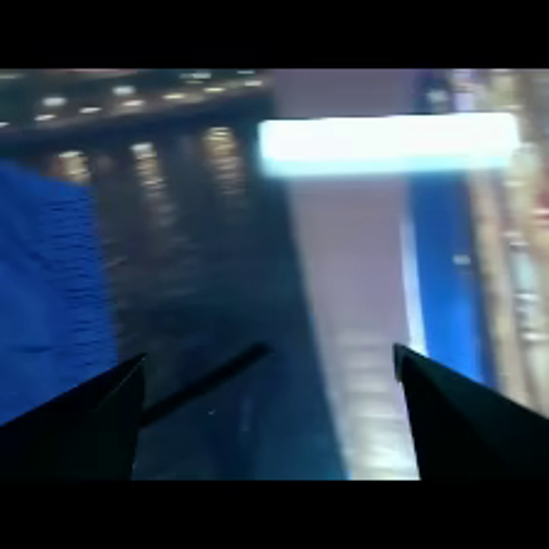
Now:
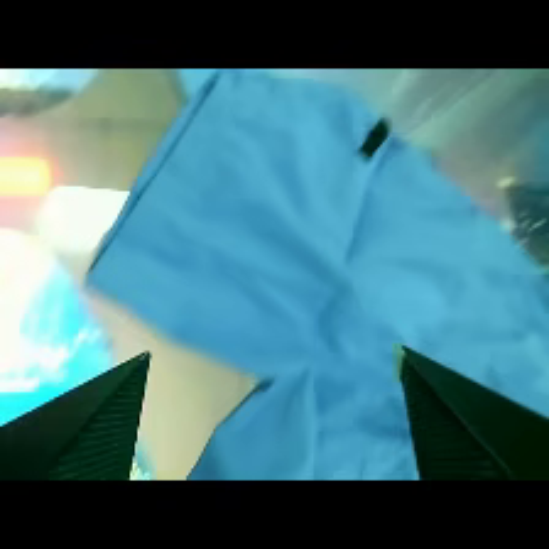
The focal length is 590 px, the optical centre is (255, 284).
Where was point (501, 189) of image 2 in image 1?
out of view
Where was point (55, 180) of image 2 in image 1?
out of view
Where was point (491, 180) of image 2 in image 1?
out of view
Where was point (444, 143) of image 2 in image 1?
out of view
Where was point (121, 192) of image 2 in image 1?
out of view
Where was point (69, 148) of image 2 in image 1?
out of view
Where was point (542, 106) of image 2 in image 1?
out of view
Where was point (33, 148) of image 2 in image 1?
out of view
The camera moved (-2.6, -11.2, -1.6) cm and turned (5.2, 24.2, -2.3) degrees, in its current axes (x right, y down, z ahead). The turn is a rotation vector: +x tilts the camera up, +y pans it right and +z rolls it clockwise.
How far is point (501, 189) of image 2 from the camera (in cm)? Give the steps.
Match in image 1: out of view, so can't triangulate
Depth ~ 62.8 cm
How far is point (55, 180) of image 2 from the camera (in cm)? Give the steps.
Match in image 1: out of view, so can't triangulate
Depth ~ 40.7 cm
